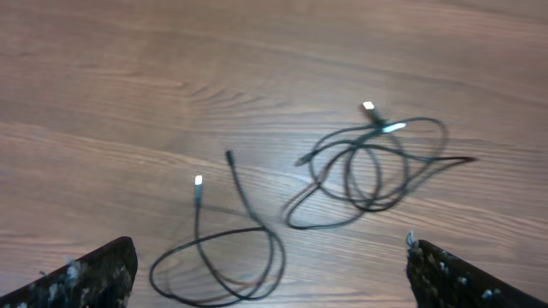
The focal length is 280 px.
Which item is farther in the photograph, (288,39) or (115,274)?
(288,39)

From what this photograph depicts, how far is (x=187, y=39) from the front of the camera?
18.94 inches

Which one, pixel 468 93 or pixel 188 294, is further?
pixel 468 93

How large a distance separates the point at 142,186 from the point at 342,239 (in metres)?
0.33

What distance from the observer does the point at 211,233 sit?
43.6cm

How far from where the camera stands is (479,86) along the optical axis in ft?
1.65

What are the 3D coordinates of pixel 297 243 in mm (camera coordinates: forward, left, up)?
(443, -36, -142)

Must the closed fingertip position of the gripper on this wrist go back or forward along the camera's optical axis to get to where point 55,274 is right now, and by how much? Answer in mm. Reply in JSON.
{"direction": "back", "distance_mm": 31}

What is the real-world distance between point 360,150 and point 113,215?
412 mm

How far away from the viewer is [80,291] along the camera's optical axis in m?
0.07

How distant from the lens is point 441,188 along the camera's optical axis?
0.47 m

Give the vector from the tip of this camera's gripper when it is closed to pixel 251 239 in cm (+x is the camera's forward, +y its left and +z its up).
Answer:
(34.4, 3.6, -10.0)

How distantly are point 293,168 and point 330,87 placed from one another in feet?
0.52

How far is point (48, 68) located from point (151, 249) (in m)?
0.35

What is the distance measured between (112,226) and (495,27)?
0.76 m

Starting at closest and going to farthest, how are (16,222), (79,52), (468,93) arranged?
1. (16,222)
2. (79,52)
3. (468,93)

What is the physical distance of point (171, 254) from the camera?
1.403 feet

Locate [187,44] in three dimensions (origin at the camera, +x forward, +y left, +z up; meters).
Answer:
(0.479, 0.152, 0.190)

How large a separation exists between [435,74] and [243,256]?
0.46m

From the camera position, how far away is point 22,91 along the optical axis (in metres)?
0.45

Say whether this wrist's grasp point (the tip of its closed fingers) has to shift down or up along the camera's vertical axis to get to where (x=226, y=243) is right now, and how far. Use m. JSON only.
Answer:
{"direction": "down", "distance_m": 0.106}

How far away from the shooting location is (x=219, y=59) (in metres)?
0.48

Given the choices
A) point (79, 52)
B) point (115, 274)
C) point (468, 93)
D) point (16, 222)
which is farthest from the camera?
point (468, 93)

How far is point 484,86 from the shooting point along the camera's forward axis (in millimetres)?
504

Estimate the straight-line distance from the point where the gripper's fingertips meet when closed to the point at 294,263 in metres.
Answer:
0.37

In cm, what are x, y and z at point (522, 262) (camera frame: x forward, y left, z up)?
(46.1, -41.4, -18.0)

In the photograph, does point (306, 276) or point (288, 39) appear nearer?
point (306, 276)
